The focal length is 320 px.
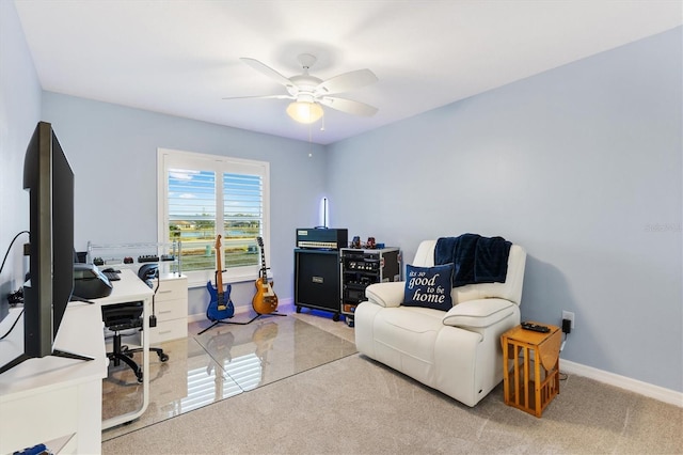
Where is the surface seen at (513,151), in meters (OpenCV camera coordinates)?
(1.51, -0.67, 2.77)

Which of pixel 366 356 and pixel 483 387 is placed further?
pixel 366 356

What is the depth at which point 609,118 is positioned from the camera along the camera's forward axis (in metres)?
2.26

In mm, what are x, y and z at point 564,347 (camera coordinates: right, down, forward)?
(1752, 945, 2484)

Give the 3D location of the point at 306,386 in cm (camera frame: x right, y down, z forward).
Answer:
(-25, 114, 227)

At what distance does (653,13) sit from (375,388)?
2.91 meters

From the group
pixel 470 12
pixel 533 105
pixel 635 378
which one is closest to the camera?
pixel 470 12

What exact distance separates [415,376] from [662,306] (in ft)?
5.48

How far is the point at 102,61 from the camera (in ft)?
7.80

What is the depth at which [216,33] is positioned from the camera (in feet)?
6.63

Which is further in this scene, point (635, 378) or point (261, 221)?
point (261, 221)

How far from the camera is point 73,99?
300cm

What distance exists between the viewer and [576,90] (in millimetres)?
2402

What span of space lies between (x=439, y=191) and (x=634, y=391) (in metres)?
2.15

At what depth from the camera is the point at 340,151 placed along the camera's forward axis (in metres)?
4.64

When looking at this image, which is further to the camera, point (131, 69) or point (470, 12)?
point (131, 69)

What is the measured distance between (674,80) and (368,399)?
2.85m

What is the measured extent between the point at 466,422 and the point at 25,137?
3.31 metres

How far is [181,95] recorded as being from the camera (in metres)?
2.99

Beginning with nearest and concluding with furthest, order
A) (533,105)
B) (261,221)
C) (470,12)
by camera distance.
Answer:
(470,12) → (533,105) → (261,221)

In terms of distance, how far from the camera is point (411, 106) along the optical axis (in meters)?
3.30

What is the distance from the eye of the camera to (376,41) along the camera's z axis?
2113mm

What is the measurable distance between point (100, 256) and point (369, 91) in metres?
3.11
